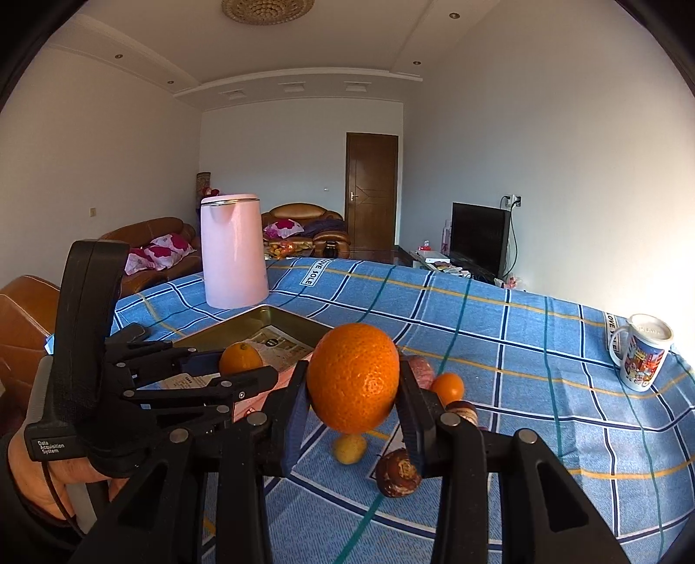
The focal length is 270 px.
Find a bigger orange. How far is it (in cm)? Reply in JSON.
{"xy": [353, 365], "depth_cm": 9.4}
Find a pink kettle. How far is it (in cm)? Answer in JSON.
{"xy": [235, 273], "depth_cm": 46.3}
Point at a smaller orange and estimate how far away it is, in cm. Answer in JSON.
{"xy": [239, 357], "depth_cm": 17.3}
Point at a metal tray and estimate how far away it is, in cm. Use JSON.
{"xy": [247, 324], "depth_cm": 36.5}
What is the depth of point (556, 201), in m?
1.065
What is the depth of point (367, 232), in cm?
450.2
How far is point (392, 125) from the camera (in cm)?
380.9
